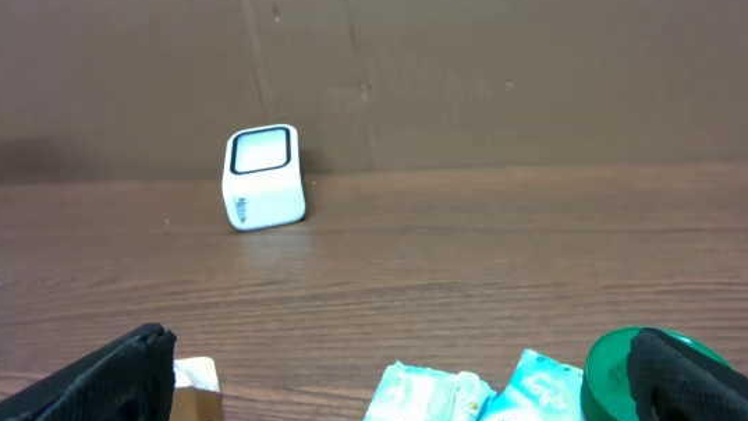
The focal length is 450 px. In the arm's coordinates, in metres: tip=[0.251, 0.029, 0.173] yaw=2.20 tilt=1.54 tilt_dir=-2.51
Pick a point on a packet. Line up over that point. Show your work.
Packet: at (426, 403)
Where the gripper would land: below the image
Offset right in the image ≈ -0.009 m
Offset up in the image ≈ 0.113 m
Image right, in the arm's axes = (cos(yaw), sin(yaw)) = (cos(2.20), sin(2.20)) = (-0.589, 0.808)
Image up, in the arm's axes = (-sin(yaw), cos(yaw)) = (-0.808, -0.589)
Move = offset right · image right + offset up · image up = -0.009 · (-0.589, 0.808) + 0.113 · (-0.808, -0.589) = (-0.086, -0.074) m
Target = tip + move = (0.251, 0.029) + (-0.086, -0.074) = (0.165, -0.045) m
Length of the move = √((-0.086)² + (-0.074)²) = 0.113 m
Already lined up (within 0.02 m)? 0.113 ≥ 0.02, so no
